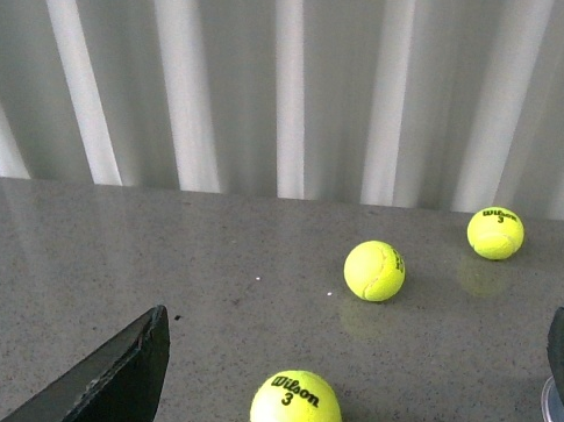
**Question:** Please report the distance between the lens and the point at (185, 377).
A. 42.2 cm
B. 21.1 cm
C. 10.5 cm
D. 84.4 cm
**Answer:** A

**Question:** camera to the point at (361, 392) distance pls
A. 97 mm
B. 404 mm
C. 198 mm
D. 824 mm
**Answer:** B

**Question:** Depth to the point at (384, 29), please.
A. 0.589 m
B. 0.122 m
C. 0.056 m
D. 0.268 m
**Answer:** A

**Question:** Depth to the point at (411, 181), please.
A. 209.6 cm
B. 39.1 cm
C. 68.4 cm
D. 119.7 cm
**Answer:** C

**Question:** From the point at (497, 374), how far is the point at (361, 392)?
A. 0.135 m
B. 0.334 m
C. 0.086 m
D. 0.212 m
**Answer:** A

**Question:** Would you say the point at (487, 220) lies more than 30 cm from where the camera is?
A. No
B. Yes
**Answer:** B

